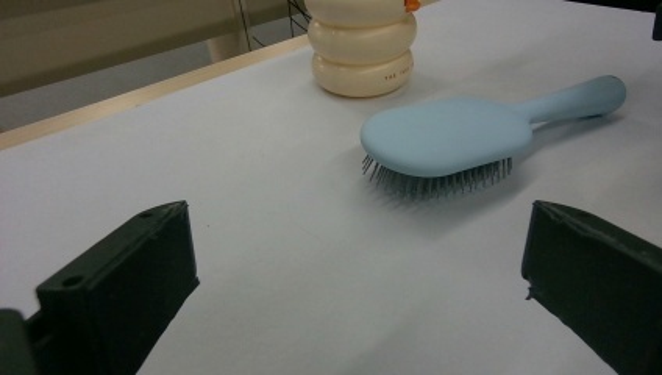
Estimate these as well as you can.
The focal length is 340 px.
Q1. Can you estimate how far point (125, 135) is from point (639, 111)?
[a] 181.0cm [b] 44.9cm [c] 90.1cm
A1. b

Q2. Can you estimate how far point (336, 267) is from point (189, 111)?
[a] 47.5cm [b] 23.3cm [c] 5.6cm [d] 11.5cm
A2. b

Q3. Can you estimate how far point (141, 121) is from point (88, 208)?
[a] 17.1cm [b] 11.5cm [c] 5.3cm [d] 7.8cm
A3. b

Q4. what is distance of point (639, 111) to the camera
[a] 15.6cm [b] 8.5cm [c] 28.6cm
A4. c

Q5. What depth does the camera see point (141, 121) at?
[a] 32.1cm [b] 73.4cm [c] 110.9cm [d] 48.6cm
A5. a

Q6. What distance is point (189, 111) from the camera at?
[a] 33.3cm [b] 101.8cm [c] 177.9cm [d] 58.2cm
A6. a

